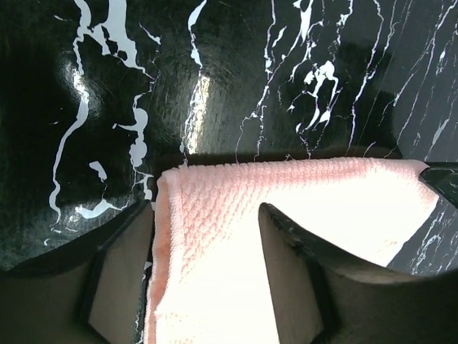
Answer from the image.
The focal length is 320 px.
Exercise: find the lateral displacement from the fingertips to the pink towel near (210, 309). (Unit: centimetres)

0.3 centimeters to the right.

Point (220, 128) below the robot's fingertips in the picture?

No.

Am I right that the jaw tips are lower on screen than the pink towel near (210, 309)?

No.

